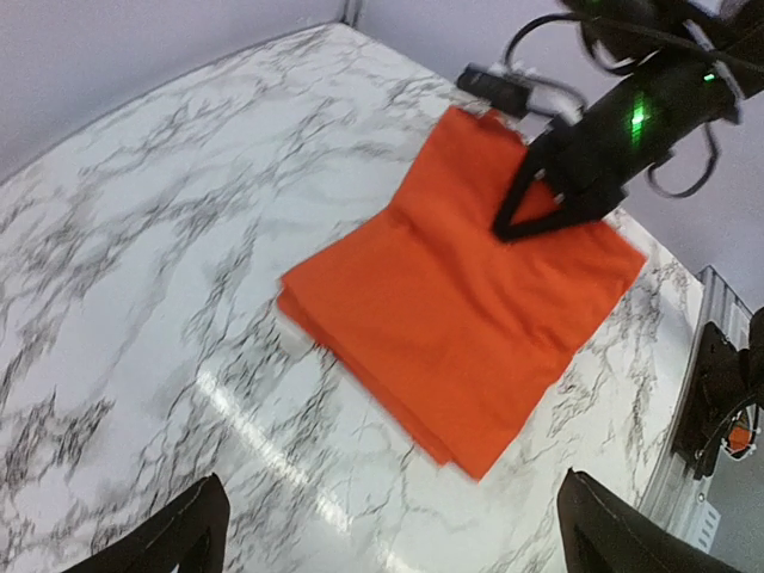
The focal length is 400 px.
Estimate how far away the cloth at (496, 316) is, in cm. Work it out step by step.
Physical size ≈ 20.8 cm
Opposite edges: (385, 208), (559, 377)
Size in the image = sqrt((559 - 385)^2 + (377 - 208)^2) = 243 px
Depth = focal length * physical size / size in the image = 400 * 20.8 / 243 = 34.2 cm
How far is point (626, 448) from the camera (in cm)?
30.5
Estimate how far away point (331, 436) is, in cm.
26.9
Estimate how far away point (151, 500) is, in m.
0.217
